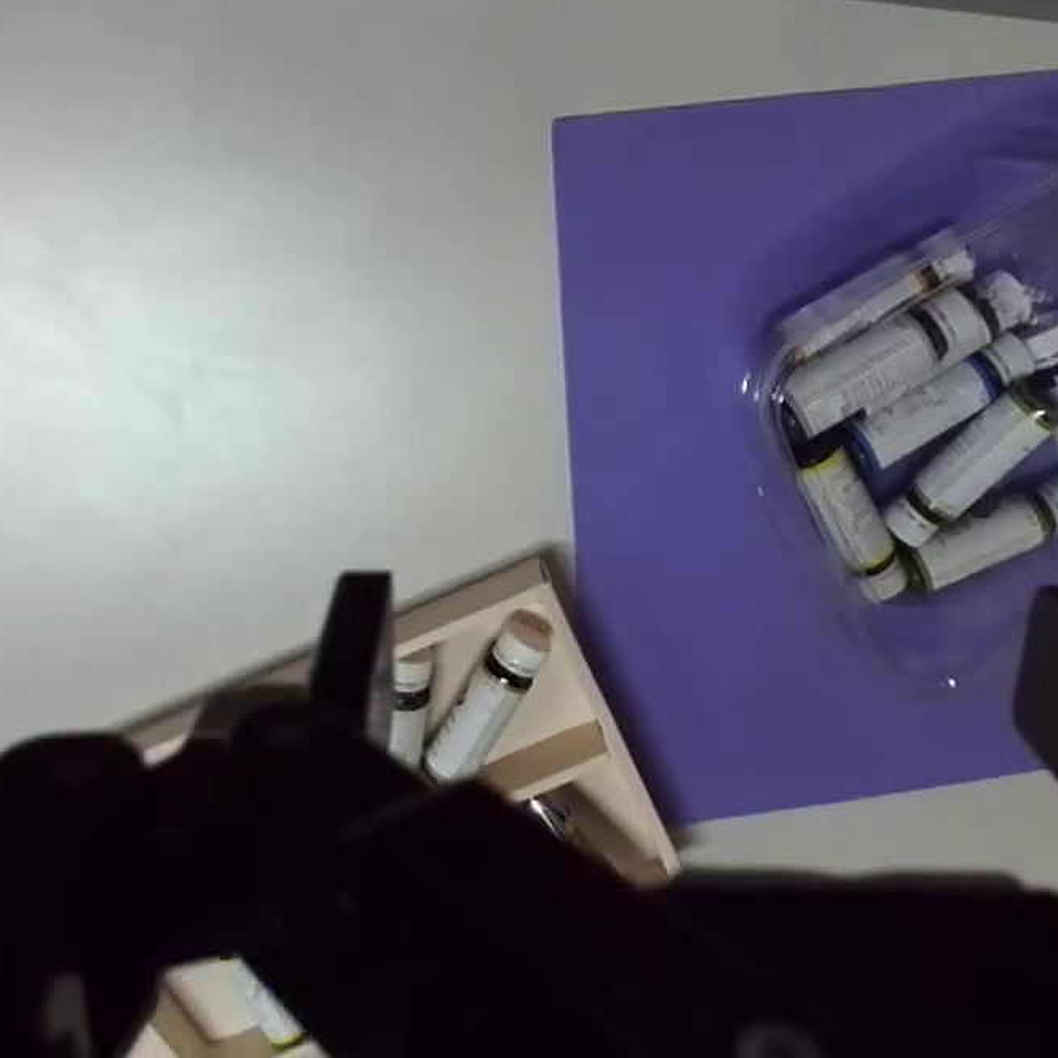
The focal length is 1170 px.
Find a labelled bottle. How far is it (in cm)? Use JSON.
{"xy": [924, 342], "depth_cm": 44.5}
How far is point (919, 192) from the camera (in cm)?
45.5
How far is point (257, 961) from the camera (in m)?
0.116
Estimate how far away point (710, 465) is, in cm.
48.9
